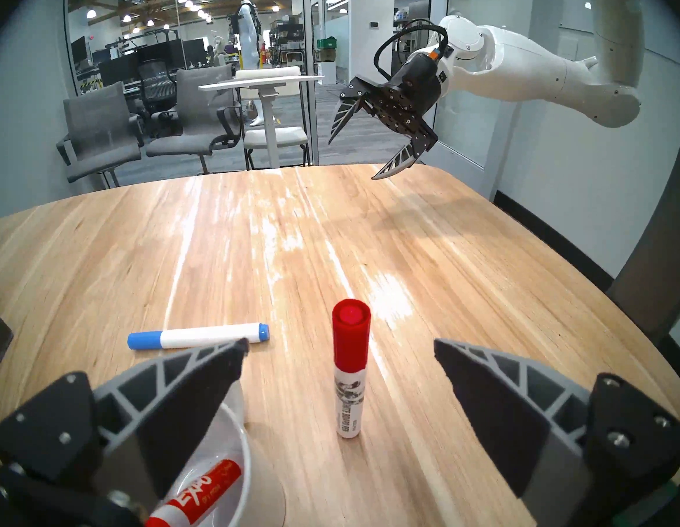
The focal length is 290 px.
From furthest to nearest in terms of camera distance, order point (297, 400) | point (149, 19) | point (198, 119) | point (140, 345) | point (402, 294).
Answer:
point (149, 19) → point (198, 119) → point (402, 294) → point (140, 345) → point (297, 400)

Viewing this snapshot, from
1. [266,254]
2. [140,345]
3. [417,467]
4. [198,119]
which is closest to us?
[417,467]

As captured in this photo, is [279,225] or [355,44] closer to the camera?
[279,225]

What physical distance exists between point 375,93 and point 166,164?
3067 millimetres

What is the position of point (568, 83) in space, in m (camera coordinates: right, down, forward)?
(0.373, -0.295, 0.379)

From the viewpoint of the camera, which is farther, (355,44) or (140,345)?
(355,44)

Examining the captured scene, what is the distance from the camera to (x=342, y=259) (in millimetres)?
362

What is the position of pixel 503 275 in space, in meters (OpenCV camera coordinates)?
(0.204, 0.014, 0.339)

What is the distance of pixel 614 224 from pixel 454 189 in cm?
132.7

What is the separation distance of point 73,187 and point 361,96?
88.76 inches

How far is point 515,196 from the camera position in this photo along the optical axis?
1.791 metres

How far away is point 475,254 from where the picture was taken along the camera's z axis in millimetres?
371

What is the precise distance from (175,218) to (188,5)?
5987 mm

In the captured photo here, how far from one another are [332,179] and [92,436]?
55.3cm

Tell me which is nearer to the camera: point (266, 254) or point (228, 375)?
point (228, 375)

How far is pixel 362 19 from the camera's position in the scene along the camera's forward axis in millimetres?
4500

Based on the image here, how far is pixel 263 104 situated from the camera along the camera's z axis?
1.456 meters

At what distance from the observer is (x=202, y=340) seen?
25.0 centimetres

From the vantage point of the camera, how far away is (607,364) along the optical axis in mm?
232

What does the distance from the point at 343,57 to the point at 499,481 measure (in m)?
6.656

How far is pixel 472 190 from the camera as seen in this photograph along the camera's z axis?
0.525m

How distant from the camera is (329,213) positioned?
1.485 ft

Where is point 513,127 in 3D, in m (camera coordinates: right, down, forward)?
(1.091, -0.855, 1.637)
